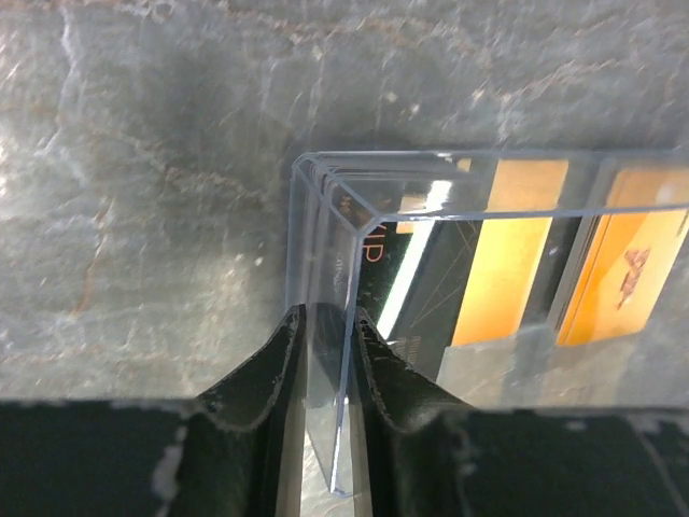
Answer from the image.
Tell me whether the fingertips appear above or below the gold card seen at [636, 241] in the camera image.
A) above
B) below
B) below
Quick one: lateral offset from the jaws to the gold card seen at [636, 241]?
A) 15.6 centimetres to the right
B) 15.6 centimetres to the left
A) 15.6 centimetres to the right
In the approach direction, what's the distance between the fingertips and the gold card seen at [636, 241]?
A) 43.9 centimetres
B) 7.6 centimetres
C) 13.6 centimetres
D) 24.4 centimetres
B) 7.6 centimetres
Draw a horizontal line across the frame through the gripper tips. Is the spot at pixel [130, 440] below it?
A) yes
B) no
A) yes
